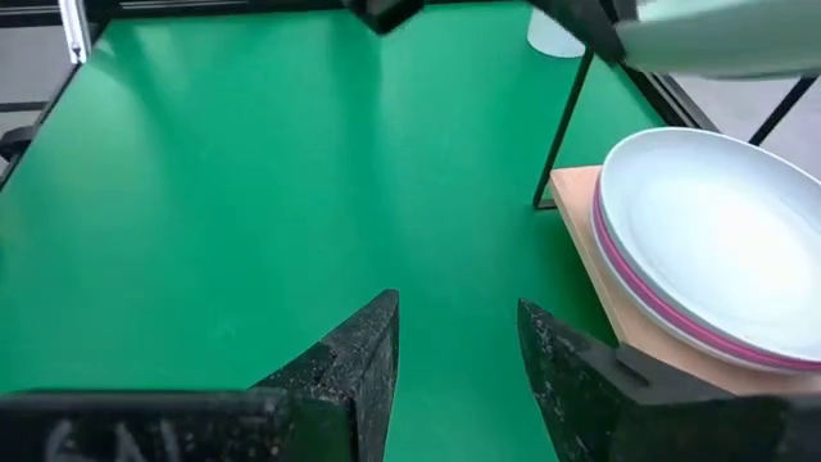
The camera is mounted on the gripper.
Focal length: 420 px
Input: What is the lateral distance, with direction, from the gripper tips to the white plate at x=711, y=205 (m)?
Output: Right: 0.204 m.
Input: If the gripper moves 0.09 m in the direction it points, is it still short of the white plate at x=711, y=205, or not?
Output: Yes.
